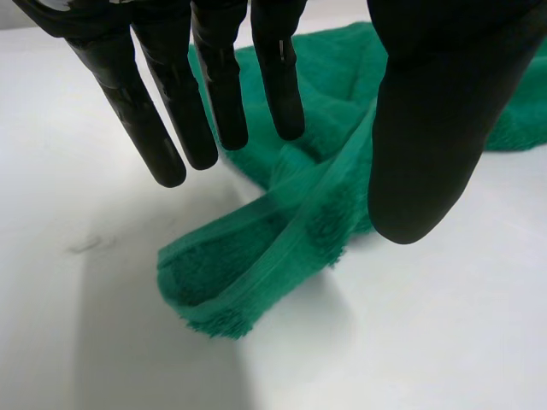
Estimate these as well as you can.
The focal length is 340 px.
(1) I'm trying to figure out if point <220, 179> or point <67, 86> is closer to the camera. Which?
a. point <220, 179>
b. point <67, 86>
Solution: a. point <220, 179>
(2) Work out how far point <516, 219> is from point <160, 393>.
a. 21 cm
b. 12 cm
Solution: a. 21 cm
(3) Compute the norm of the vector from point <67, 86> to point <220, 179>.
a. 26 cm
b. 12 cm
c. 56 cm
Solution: a. 26 cm
